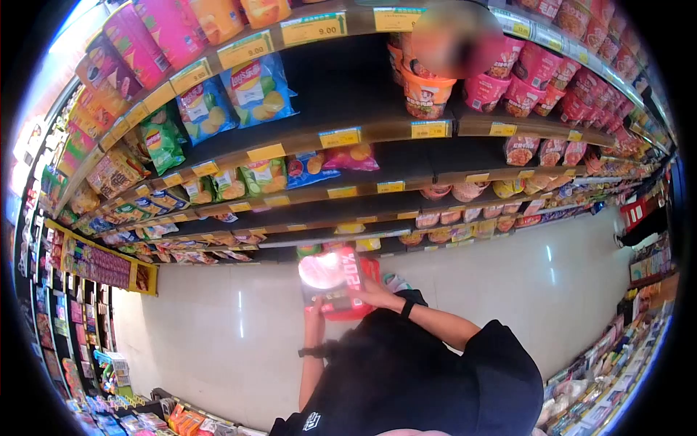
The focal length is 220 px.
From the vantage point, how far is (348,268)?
0.586 m

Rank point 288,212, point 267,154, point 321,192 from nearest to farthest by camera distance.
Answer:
1. point 267,154
2. point 321,192
3. point 288,212

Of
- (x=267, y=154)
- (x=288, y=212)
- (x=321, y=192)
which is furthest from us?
(x=288, y=212)

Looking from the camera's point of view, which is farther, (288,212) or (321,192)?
(288,212)

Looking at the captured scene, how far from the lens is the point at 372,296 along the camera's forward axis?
517mm

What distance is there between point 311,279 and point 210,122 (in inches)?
20.04

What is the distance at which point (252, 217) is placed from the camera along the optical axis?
1.080m

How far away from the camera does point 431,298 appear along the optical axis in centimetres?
144.8

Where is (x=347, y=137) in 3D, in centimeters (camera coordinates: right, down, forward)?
(0.3, -16.3, 46.0)

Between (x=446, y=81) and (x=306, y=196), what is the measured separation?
54.4 cm

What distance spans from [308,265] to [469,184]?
2.140 feet

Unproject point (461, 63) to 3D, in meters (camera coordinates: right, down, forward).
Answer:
(0.223, -0.289, 0.316)

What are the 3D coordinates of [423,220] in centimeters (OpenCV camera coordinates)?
(40.5, 3.7, 112.5)

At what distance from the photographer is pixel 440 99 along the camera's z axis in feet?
1.200

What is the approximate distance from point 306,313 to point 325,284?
9.7 centimetres

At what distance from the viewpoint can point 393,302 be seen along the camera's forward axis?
50.4 centimetres

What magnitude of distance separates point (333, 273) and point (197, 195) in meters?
0.563

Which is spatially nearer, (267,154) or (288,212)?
(267,154)

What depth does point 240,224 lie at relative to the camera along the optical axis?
111.4 cm

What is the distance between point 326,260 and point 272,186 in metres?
0.279

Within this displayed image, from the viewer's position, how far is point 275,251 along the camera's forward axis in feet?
4.707

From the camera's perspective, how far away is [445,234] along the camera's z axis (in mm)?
1275
